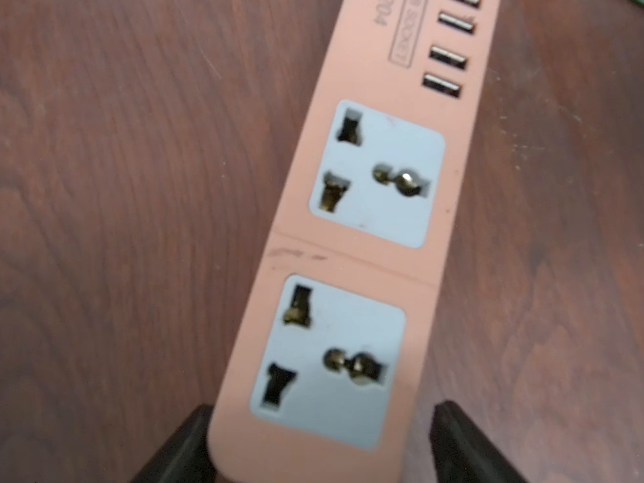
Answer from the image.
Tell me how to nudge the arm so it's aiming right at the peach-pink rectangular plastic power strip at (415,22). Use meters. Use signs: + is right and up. (+0.025, +0.094)
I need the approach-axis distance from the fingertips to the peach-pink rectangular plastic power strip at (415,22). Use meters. 0.051
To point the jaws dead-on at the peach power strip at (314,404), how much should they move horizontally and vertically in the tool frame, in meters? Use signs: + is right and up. (-0.004, +0.020)
